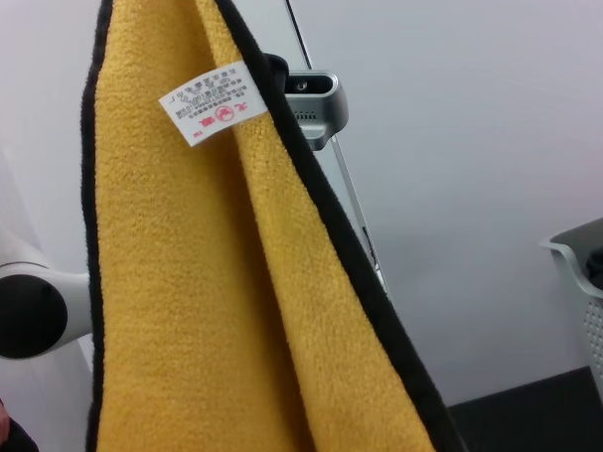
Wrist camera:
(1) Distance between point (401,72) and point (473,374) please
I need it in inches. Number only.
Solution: 14.6
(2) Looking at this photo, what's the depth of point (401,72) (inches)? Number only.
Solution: 27.9
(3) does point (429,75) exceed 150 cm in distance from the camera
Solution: Nope
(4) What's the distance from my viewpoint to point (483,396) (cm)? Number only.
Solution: 71.9
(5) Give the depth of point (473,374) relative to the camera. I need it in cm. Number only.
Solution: 72.4
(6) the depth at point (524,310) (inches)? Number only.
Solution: 28.2
